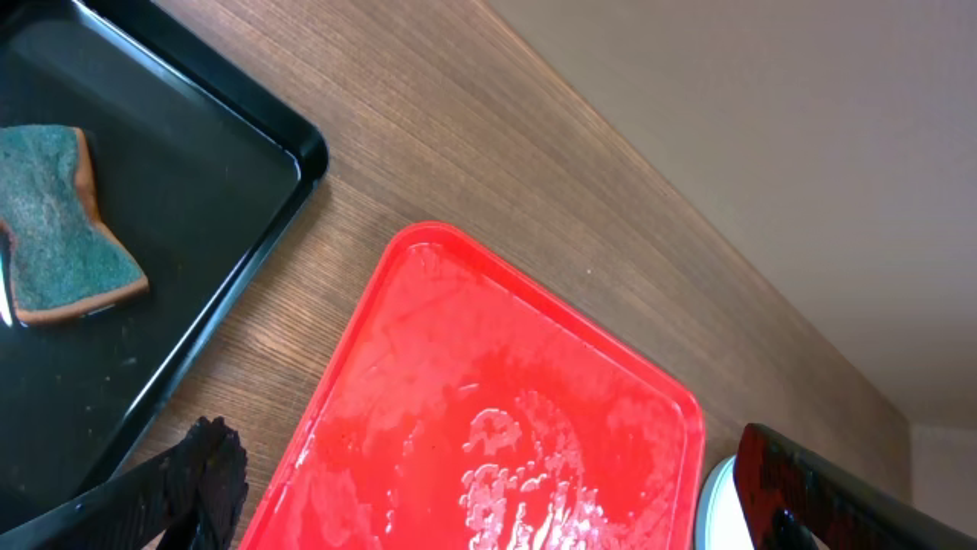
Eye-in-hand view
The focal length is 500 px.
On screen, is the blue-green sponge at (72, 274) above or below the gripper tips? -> above
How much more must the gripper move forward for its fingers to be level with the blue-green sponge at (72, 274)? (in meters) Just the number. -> 0.144
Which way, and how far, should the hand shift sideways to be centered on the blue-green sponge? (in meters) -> left: 0.203
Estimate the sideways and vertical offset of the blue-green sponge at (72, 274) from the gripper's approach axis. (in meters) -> left: 0.203 and down: 0.032
